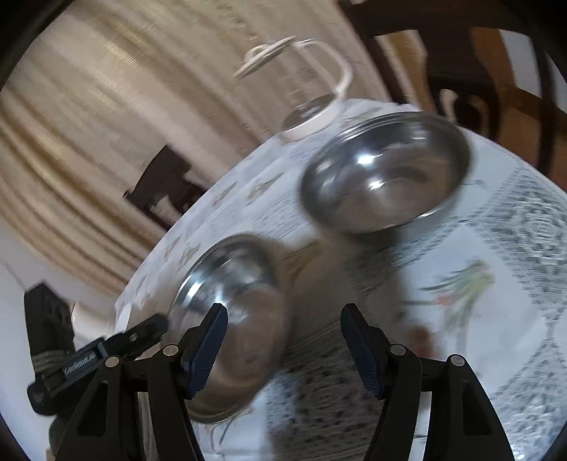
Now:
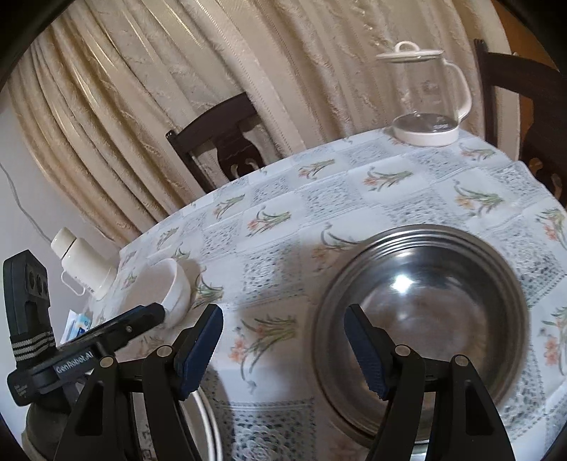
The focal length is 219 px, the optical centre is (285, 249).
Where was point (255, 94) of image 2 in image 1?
[173, 143]
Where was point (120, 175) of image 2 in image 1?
[98, 240]
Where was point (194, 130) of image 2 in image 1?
[142, 186]
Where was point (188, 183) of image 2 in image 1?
[155, 230]
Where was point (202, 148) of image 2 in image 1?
[156, 197]
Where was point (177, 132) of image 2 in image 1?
[131, 191]
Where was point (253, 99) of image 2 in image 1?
[174, 147]
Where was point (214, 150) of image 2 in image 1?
[166, 196]
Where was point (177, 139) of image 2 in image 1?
[132, 197]
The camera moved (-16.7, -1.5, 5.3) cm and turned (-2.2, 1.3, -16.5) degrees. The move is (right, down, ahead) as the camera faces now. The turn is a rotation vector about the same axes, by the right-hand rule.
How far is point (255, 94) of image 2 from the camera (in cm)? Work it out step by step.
In image 1: (173, 143)
Lens distortion: too large to triangulate
Depth by eye: about 49.3 cm
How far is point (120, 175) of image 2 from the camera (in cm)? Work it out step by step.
In image 1: (98, 240)
Lens distortion: too large to triangulate
Depth by eye: about 67.6 cm
